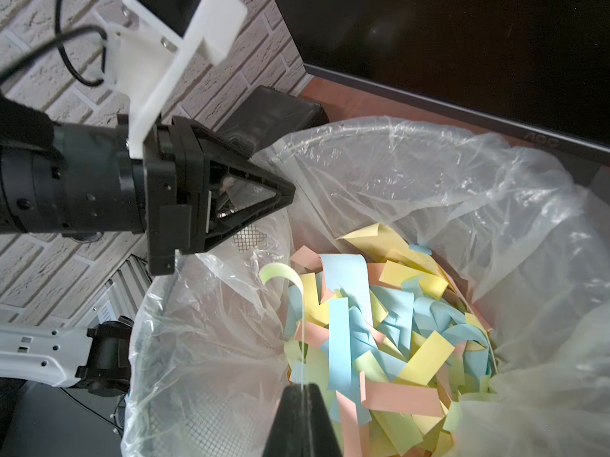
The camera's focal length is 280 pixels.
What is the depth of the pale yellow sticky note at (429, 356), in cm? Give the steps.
Physical span ≈ 4.3 cm
Edge pixels: (409, 383), (444, 338)
Span in pixels = sqrt((444 - 409)^2 + (383 - 338)^2) = 57 px
Depth = focal length * physical span / span in pixels = 280 * 4.3 / 57 = 21.1 cm
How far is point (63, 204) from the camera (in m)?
0.146
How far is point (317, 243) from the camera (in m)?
0.273
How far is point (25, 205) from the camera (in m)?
0.145
